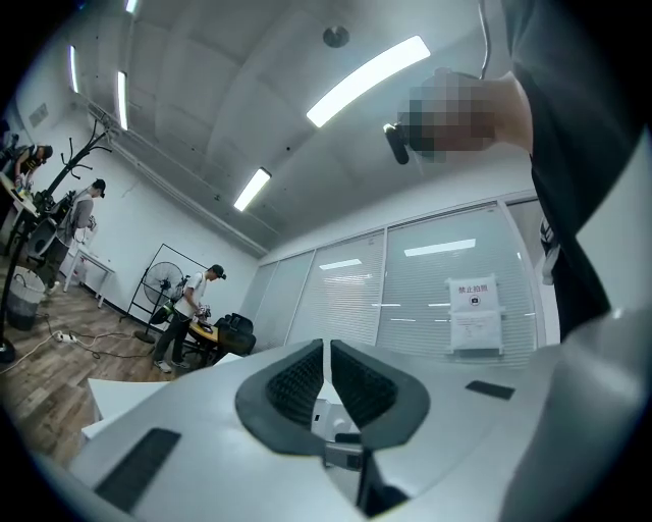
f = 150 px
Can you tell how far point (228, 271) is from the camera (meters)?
3.808 m
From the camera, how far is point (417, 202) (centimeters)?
158.2 cm
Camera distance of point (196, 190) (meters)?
3.281 m
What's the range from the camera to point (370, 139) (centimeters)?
194.6 cm
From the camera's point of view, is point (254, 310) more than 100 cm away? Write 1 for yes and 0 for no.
1
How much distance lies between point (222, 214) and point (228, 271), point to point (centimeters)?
172.8 cm
